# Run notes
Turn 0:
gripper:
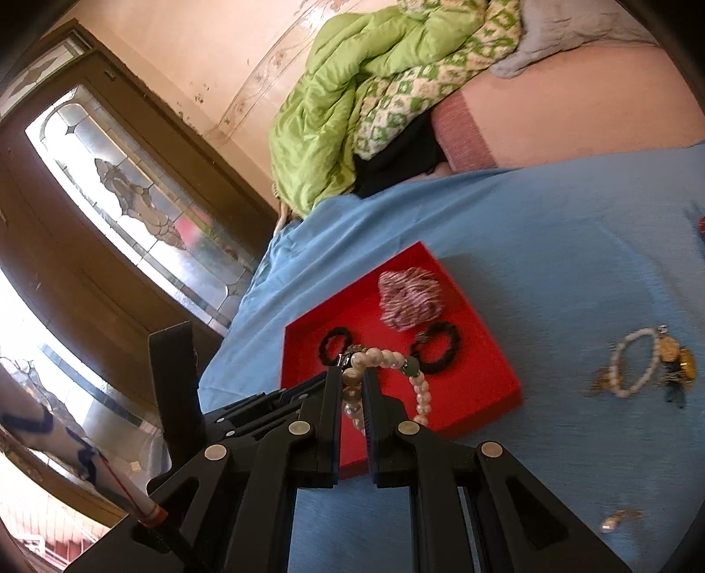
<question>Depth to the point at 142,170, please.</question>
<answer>The camera is 29.4 inches from the point at 142,170.</answer>
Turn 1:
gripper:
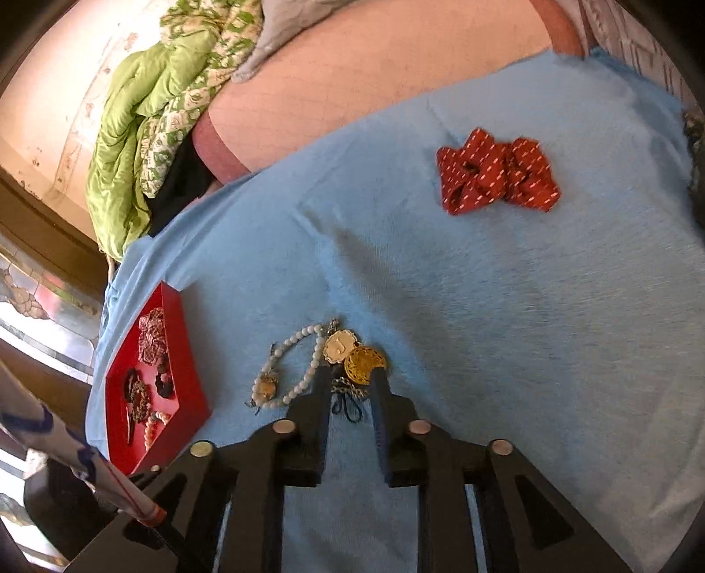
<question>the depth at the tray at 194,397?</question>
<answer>The camera is 8.5 inches from the tray at 194,397.</answer>
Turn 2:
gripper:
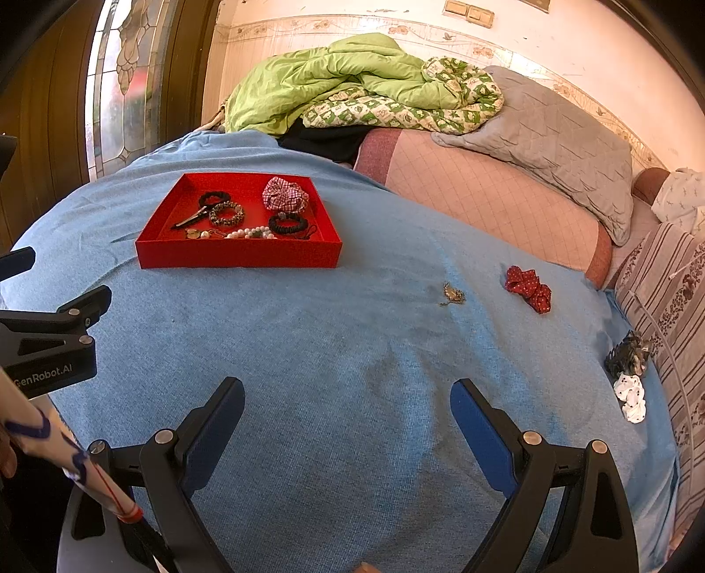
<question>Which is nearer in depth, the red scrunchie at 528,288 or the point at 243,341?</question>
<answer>Should be the point at 243,341.</answer>
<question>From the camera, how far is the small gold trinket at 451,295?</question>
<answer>Roughly 13.1 inches.</answer>
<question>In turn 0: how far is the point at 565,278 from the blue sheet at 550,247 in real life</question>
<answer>They're about 2.0 inches apart.</answer>
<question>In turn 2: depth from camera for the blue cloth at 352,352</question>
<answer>It's about 9.0 inches away.</answer>
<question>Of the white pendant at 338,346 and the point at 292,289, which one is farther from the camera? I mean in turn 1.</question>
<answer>The point at 292,289 is the more distant one.</answer>
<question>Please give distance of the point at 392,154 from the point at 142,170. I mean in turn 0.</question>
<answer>Approximately 38.1 inches.</answer>
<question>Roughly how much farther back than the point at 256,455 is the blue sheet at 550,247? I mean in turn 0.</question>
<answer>Roughly 6.7 inches.</answer>
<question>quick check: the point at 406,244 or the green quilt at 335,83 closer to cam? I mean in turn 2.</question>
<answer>The point at 406,244 is in front.</answer>
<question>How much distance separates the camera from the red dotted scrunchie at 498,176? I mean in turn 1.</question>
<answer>It's roughly 5.4 inches from the lens.</answer>
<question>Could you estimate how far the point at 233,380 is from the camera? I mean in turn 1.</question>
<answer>Maybe 8.6 inches.</answer>
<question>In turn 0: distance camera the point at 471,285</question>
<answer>About 11.3 inches.</answer>
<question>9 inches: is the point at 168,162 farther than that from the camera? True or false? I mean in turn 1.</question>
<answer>true</answer>
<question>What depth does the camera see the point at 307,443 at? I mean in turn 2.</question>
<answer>I'd say 6.2 inches.</answer>
